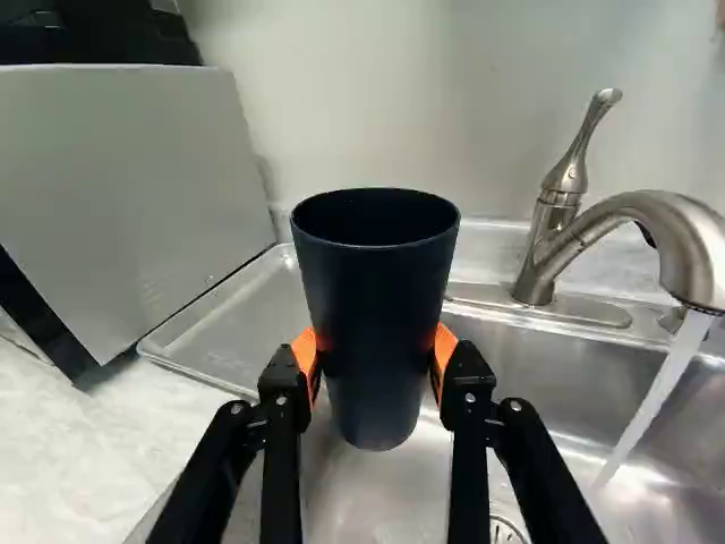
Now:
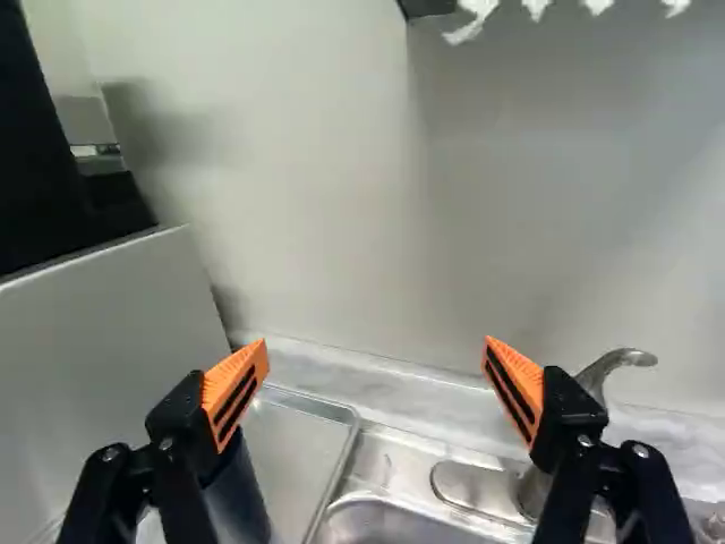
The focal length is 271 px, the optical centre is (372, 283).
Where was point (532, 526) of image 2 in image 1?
[528, 310]
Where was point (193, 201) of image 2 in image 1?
[229, 64]
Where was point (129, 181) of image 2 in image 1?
[182, 25]
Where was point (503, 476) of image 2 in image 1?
[505, 287]
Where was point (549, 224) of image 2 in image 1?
[553, 37]
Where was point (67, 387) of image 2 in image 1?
[153, 173]
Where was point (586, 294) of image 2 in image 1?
[584, 108]
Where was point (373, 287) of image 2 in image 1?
[394, 132]
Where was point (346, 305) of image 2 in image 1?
[369, 157]
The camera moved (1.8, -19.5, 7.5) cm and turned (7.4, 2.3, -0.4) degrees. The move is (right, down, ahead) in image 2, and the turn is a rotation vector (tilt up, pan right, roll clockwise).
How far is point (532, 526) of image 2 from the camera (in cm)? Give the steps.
Match in image 1: (528, 310)
Lens distortion: small
With the camera's turn undone = (528, 310) rotated by (-7.4, -2.3, 0.4) degrees = (517, 346)
Shift in y = 346 - 526 = -180 px
Pixels from centre = 346 - 283 = 63 px
Depth = (focal length × move down - pixels from centre × move ahead) / shift = (271 × (-19.5) - 63 × 7.5) / (-180) = (-5284.5 - 472.5) / (-180) = -5757 / (-180) = 32.0 cm
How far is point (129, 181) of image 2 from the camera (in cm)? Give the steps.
Match in image 1: (182, 25)
Lens distortion: too large to triangulate
Estimated depth ≈ 32.9 cm
